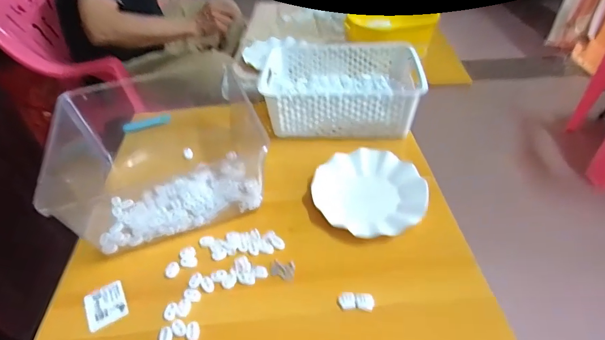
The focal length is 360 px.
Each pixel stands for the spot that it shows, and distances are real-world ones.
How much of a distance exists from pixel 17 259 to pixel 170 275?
62.2cm

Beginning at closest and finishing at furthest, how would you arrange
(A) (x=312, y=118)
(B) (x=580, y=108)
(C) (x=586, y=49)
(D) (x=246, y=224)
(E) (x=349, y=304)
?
(E) (x=349, y=304), (D) (x=246, y=224), (A) (x=312, y=118), (B) (x=580, y=108), (C) (x=586, y=49)

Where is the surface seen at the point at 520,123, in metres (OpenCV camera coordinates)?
(0.937, -0.198, 1.545)

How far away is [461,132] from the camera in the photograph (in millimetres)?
1760

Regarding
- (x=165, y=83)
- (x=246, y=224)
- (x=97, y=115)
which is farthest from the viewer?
(x=97, y=115)

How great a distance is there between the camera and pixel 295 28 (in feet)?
3.72

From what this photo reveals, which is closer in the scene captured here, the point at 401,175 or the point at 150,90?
the point at 401,175

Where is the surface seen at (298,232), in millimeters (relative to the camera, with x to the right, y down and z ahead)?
(-6, 97, 557)

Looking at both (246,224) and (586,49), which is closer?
(246,224)

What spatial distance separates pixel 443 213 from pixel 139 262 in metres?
0.47

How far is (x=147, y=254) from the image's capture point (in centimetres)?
53.7

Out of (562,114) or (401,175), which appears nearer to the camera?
(401,175)

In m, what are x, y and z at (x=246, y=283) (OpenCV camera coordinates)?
(-0.078, 0.159, 0.506)

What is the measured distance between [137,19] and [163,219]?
2.055ft

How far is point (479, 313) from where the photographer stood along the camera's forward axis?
46.4cm

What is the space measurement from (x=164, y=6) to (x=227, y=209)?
3.140 feet

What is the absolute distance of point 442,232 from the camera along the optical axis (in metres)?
0.54

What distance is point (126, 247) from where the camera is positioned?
0.54 meters

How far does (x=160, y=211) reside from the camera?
60.2 centimetres

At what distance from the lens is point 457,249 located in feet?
1.70

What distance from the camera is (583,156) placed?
1397 mm

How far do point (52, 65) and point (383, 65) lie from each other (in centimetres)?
95.8

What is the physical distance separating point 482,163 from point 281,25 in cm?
119.3
